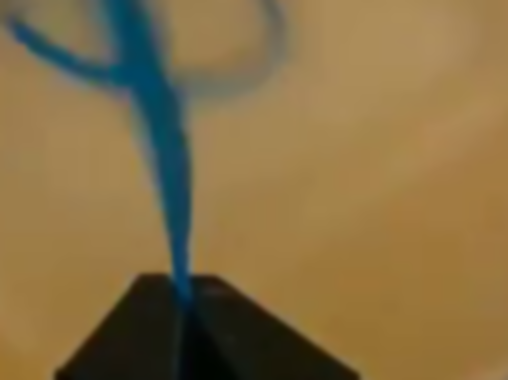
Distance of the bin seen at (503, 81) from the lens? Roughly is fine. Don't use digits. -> Twenty-two centimetres
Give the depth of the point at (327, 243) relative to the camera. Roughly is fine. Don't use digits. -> Twenty-three centimetres
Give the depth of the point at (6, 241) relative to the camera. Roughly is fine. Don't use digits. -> Twenty-three centimetres
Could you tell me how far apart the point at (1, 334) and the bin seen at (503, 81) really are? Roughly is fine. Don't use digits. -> Fifteen centimetres
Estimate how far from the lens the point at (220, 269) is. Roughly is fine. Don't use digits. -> Twenty-four centimetres
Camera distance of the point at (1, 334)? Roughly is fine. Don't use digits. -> Twenty-three centimetres
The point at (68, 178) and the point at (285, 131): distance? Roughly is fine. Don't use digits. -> Six centimetres
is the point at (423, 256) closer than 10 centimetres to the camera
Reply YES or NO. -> NO
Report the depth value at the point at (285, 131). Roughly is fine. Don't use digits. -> Twenty-three centimetres
